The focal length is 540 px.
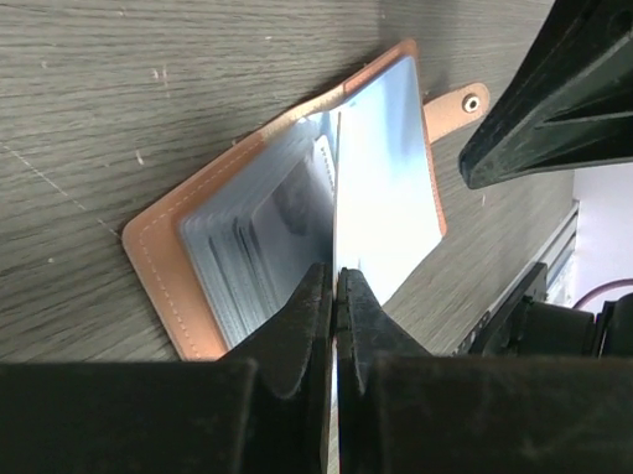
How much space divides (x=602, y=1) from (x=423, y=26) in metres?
0.10

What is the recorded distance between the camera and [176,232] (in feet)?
0.48

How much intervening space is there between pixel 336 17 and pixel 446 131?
10.5 centimetres

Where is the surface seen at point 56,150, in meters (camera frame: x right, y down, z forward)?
(-0.058, -0.019, 0.121)

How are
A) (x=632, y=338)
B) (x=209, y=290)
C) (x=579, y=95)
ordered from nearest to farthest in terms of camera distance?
(x=209, y=290), (x=579, y=95), (x=632, y=338)

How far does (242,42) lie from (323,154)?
4.5 cm

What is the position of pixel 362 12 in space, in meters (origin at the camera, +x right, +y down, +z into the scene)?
(0.019, -0.091, 0.213)

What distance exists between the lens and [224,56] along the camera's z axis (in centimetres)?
15.7

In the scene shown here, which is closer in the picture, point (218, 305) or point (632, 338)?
point (218, 305)

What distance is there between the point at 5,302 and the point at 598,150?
215 millimetres

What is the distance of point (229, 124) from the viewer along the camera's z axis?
6.43 inches

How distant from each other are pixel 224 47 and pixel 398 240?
0.12 meters

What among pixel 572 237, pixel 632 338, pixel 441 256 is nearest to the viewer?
pixel 441 256

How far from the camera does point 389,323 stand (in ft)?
0.33

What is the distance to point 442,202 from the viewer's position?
0.31m

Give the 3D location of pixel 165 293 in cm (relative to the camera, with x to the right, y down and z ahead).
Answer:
(-4.1, 1.5, 14.8)

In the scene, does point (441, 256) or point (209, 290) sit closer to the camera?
point (209, 290)

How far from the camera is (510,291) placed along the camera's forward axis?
0.47 metres

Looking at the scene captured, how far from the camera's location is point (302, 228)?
0.17 m

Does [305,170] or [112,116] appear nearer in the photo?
[112,116]

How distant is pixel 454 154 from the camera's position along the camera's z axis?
316mm

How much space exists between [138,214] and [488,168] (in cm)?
14.0

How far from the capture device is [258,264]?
152mm
